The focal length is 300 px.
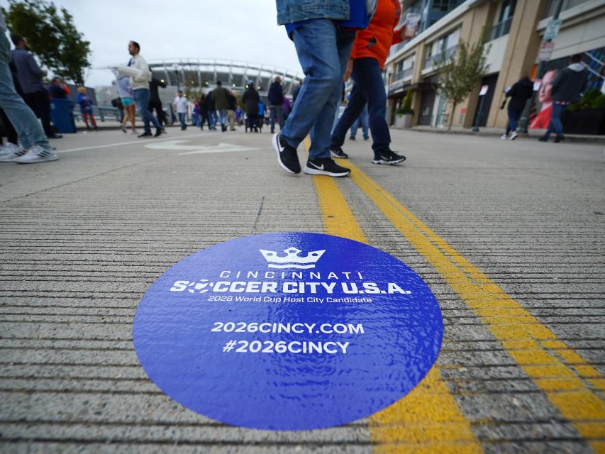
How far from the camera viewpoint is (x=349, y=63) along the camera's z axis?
12.9 ft

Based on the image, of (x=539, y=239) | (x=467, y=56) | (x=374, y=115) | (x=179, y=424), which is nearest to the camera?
(x=179, y=424)

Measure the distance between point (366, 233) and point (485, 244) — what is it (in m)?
0.64

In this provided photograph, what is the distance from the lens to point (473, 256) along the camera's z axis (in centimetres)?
150

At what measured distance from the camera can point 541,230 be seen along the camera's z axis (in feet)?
6.12

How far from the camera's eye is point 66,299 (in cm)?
106

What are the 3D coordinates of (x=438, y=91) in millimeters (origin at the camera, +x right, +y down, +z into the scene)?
(12142, -12119, 26893)

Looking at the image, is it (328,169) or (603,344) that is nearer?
(603,344)

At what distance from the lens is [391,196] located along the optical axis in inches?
99.5

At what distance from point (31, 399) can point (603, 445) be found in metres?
1.24

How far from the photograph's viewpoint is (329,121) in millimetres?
3238

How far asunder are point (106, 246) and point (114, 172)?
2.18 meters

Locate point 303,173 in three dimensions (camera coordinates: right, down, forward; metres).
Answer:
(0.01, -0.60, 3.39)

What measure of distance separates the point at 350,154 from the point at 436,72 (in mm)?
23668

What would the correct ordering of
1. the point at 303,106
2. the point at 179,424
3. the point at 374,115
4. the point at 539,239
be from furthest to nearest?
the point at 374,115 > the point at 303,106 > the point at 539,239 > the point at 179,424

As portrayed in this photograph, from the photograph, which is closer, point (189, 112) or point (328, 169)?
point (328, 169)

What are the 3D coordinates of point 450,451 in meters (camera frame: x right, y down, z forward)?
(0.30, 0.45, 0.60)

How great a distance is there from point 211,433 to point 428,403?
0.49 meters

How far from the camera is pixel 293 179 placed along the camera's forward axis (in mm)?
3054

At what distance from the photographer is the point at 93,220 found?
1.84 metres

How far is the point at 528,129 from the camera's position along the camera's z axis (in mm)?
16060

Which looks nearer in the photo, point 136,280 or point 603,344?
point 603,344

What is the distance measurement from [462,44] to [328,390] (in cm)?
2441
